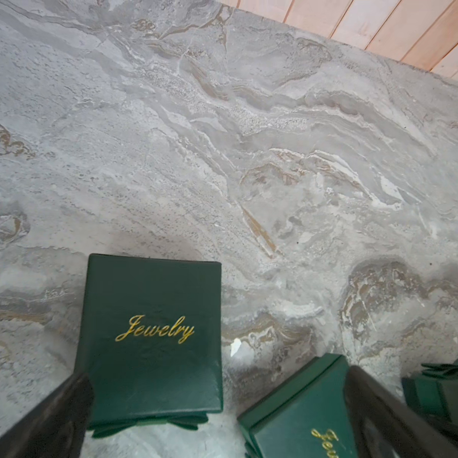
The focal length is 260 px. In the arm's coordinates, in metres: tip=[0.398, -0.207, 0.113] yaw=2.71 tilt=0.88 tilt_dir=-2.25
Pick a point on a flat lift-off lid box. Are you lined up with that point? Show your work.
Flat lift-off lid box: at (293, 408)
Going straight down, the gripper lands at: (187, 365)
Error right in the image ≈ 0.068 m
Error up in the image ≈ -0.024 m
Image right, in the arm's axes = (cos(yaw), sin(yaw)) = (cos(2.71), sin(2.71)) = (-0.908, 0.418)
Image up, in the arm's axes = (-sin(yaw), cos(yaw)) = (-0.418, -0.908)
Move = error right × image right + error up × image up = 0.068 × (-0.908, 0.418) + (-0.024) × (-0.418, -0.908) = (-0.052, 0.050) m
Target = tip + move = (0.398, -0.207) + (-0.052, 0.050) = (0.346, -0.157) m
Length of the move = √((-0.052)² + 0.050²) = 0.072 m
Lined up (within 0.02 m)? 0.072 ≥ 0.02, so no
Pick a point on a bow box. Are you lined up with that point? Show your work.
Bow box: at (150, 337)
Going straight down, the gripper lands at: (187, 365)
Error right in the image ≈ -0.022 m
Error up in the image ≈ 0.015 m
Image right, in the arm's axes = (cos(yaw), sin(yaw)) = (cos(2.71), sin(2.71)) = (-0.908, 0.418)
Image up, in the arm's axes = (-sin(yaw), cos(yaw)) = (-0.418, -0.908)
Move = error right × image right + error up × image up = -0.022 × (-0.908, 0.418) + 0.015 × (-0.418, -0.908) = (0.014, -0.023) m
Target = tip + move = (0.398, -0.207) + (0.014, -0.023) = (0.412, -0.230) m
Length of the move = √(0.014² + (-0.023)²) = 0.027 m
Lined up (within 0.02 m)? 0.027 ≥ 0.02, so no
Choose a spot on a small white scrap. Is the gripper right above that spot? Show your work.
Small white scrap: at (234, 346)
Going straight down, the gripper lands at: (187, 365)
Error right in the image ≈ 0.043 m
Error up in the image ≈ 0.009 m
Image right, in the arm's axes = (cos(yaw), sin(yaw)) = (cos(2.71), sin(2.71)) = (-0.908, 0.418)
Image up, in the arm's axes = (-sin(yaw), cos(yaw)) = (-0.418, -0.908)
Move = error right × image right + error up × image up = 0.043 × (-0.908, 0.418) + 0.009 × (-0.418, -0.908) = (-0.043, 0.010) m
Target = tip + move = (0.398, -0.207) + (-0.043, 0.010) = (0.355, -0.197) m
Length of the move = √((-0.043)² + 0.010²) = 0.044 m
Lined up (within 0.02 m)? 0.044 ≥ 0.02, so no
